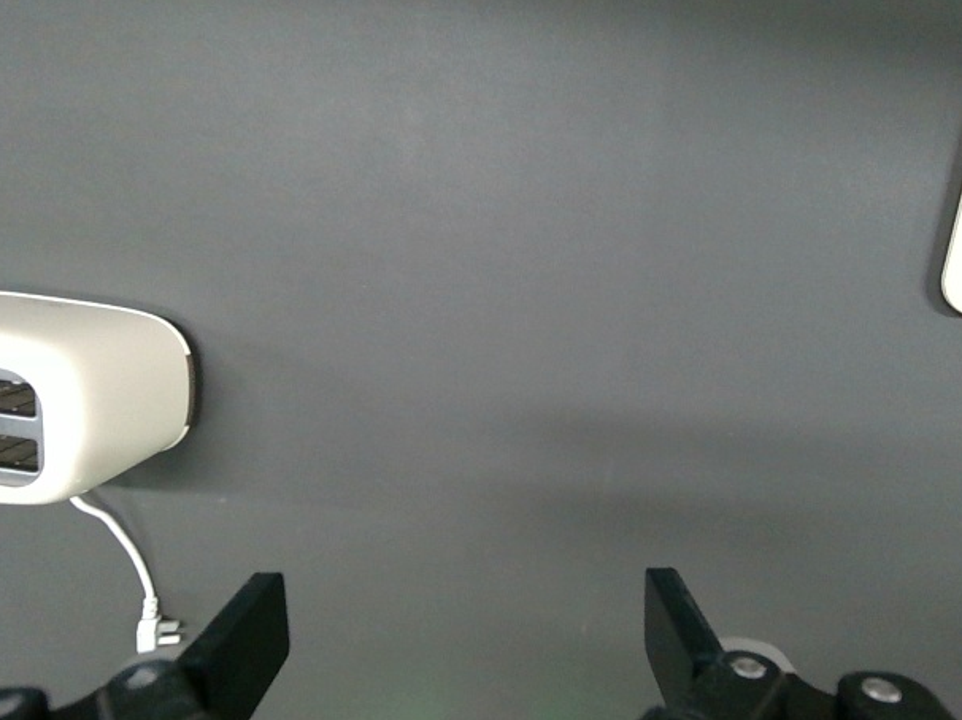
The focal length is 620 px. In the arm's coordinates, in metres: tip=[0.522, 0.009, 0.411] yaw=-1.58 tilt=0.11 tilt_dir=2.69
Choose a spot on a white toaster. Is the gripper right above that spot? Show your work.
White toaster: pixel (89, 400)
Going straight down, the gripper lands at: (515, 362)
Error right in the picture ~ -0.306 m
Error up in the picture ~ 0.001 m
Picture right, in the arm's axes = (cos(yaw), sin(yaw)) = (cos(-1.58), sin(-1.58)) = (-0.009, -1.000)
Picture up, in the arm's axes = (-sin(yaw), cos(yaw)) = (1.000, -0.009)
Move = error right * picture right + error up * picture up = -0.306 * (-0.009, -1.000) + 0.001 * (1.000, -0.009) = (0.004, 0.306) m
Goal = tip + move = (0.522, 0.009) + (0.004, 0.306) = (0.526, 0.315) m
Distance to move = sqrt(0.004**2 + 0.306**2) = 0.306 m
Lined up (within 0.02 m)? 0.306 >= 0.02, so no
